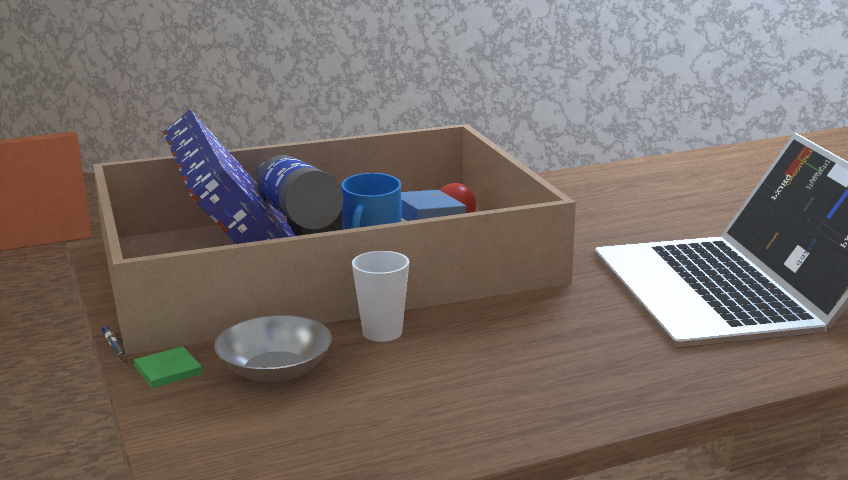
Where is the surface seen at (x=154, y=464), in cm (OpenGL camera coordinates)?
(-27.3, -22.7, -109.3)

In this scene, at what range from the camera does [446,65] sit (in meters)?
3.903

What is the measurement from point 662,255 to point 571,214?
182 millimetres

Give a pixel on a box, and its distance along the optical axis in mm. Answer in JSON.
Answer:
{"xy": [222, 184], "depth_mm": 1350}

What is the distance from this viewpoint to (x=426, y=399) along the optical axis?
3.957 ft

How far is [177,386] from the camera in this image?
123.8 centimetres

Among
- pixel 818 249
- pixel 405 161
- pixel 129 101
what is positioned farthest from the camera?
pixel 129 101

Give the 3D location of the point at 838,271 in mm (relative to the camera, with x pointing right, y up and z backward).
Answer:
(524, -40, -1363)

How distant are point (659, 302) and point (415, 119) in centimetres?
270.4

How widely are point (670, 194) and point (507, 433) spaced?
80.4 cm

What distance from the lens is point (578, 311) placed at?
55.45 inches

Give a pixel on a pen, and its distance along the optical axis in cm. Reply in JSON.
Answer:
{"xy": [114, 343], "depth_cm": 131.7}

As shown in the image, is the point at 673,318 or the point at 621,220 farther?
the point at 621,220

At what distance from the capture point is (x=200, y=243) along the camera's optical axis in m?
1.629

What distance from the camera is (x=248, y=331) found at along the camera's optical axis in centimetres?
130.7

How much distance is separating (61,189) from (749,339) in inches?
125.57

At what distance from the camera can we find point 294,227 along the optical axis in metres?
1.637

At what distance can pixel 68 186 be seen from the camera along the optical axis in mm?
3988

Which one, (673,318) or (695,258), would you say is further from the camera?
(695,258)
